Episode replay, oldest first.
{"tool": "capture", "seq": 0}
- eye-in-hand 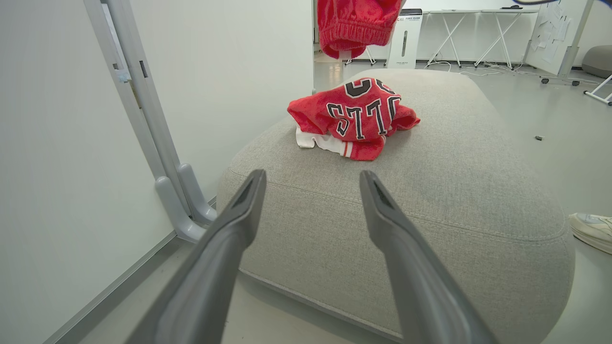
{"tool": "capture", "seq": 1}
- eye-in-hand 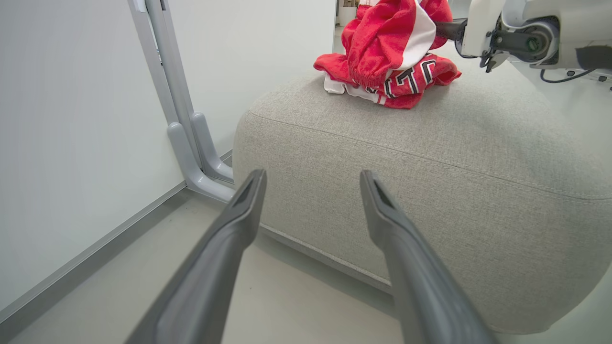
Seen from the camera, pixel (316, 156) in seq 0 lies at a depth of 0.377 metres.
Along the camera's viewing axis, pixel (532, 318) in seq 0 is 0.249 metres out.
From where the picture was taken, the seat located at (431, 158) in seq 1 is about 0.272 metres away.
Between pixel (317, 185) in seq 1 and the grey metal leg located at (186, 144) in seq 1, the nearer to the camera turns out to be pixel (317, 185) in seq 1.
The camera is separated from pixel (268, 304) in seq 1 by 0.429 metres.
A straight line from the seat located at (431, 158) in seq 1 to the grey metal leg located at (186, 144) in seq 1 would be 0.521 metres long.
